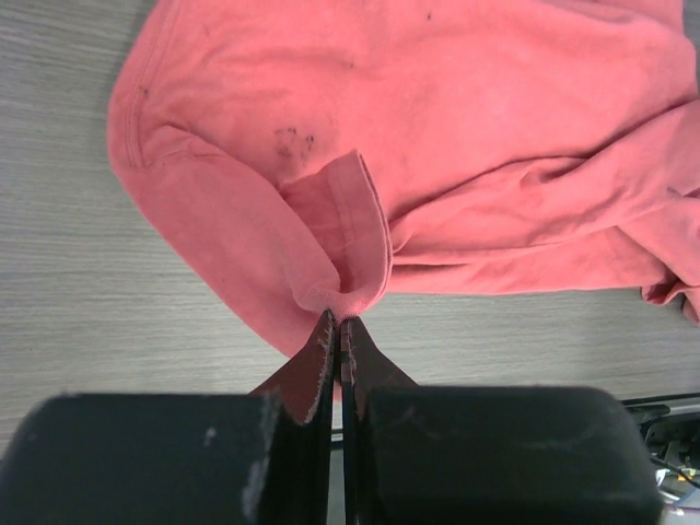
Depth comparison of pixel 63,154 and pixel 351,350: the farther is pixel 63,154.
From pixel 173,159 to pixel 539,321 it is 341 mm.
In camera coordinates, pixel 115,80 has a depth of 248 mm.
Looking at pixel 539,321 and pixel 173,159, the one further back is pixel 539,321.
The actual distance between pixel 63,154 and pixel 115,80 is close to 53 mm.
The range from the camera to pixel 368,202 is 182 mm.
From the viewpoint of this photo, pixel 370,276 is 165 mm away.
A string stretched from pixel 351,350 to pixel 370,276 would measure 65 mm.
